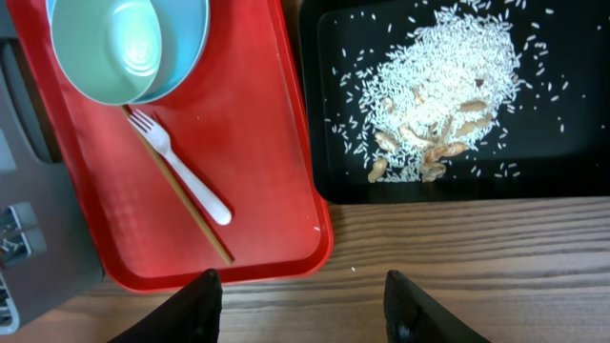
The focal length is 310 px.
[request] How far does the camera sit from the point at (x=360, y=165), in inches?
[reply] Close to 12.1 inches.
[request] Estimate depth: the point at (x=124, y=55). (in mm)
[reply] 333 millimetres.
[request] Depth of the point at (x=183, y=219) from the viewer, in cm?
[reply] 36.4 centimetres or so.
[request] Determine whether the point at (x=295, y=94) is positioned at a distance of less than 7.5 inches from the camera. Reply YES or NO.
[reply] NO
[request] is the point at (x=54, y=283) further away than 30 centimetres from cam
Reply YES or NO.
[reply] YES
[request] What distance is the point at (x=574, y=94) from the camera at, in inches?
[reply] I'd say 10.1 inches.
